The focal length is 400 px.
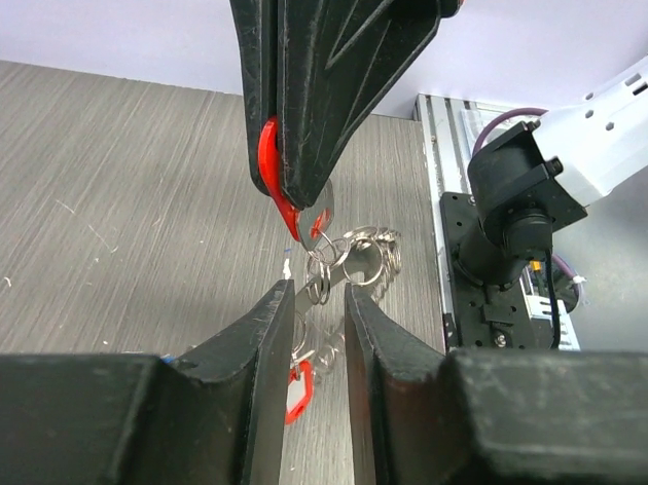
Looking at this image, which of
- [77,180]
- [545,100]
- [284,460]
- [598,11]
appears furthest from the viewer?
[545,100]

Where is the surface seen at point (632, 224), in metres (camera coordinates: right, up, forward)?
(0.374, 0.022, 0.486)

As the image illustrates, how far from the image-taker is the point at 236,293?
1.225 ft

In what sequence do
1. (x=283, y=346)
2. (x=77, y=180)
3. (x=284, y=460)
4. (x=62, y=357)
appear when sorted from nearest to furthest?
1. (x=62, y=357)
2. (x=283, y=346)
3. (x=284, y=460)
4. (x=77, y=180)

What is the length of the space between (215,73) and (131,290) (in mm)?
357

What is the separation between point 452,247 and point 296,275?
0.541 ft

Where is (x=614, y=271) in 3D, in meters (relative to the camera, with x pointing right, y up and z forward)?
(0.318, -0.032, 0.437)

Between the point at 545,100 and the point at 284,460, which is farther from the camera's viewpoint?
the point at 545,100

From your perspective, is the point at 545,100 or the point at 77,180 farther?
the point at 545,100

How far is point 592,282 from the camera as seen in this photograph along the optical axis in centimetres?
42.6

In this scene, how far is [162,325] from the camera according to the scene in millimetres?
346

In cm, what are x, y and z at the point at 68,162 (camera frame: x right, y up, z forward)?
(-28.7, 8.9, 44.8)

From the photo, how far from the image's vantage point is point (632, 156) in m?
0.263

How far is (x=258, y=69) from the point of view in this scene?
10.5 cm

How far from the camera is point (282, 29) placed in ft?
0.321

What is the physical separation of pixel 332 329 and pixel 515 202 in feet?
0.601

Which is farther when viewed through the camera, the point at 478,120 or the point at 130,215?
the point at 478,120

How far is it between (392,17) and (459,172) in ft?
1.349

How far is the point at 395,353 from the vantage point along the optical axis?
0.264 ft

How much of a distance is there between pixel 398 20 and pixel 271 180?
0.071 m

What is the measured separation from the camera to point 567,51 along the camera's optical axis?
54.6 centimetres

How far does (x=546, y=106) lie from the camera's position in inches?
24.16
